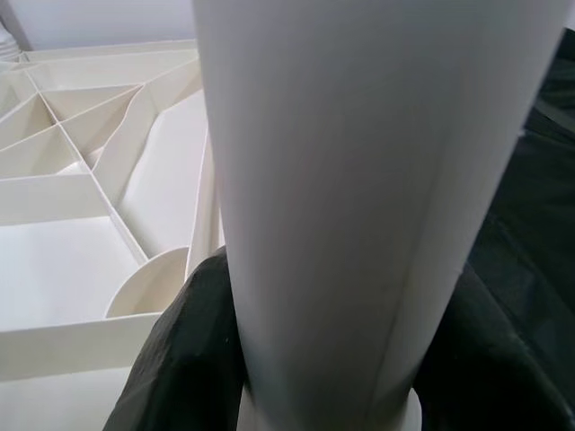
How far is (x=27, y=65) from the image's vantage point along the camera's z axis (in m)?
0.43

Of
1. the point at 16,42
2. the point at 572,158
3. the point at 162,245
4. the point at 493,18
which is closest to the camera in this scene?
the point at 493,18

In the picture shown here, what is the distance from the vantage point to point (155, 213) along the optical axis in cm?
23.1

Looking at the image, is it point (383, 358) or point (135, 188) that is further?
point (135, 188)

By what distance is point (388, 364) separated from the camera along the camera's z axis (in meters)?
0.06

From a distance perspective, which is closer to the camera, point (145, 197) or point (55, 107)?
point (145, 197)

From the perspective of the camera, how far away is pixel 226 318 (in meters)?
0.06

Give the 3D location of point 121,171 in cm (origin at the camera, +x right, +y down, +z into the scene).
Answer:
(-12.6, -3.0, 27.4)

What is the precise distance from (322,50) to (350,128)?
1.1 cm

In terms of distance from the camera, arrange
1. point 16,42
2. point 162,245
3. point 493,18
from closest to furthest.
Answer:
point 493,18
point 162,245
point 16,42

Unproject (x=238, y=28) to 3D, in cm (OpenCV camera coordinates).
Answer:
(-0.7, -2.4, 4.8)

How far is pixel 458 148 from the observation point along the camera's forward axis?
0.05 metres

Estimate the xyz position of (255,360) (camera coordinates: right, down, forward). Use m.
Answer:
(-0.005, 0.025, 0.061)

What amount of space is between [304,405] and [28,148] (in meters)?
0.33

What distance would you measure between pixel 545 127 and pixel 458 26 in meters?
0.37

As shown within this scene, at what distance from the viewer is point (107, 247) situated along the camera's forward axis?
0.21 m

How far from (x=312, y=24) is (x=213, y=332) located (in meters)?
0.05

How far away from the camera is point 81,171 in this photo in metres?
0.28

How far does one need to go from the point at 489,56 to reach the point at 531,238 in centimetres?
21.2

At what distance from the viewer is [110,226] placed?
0.750ft

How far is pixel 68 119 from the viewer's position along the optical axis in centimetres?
32.5

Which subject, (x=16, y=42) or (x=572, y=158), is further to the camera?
(x=16, y=42)
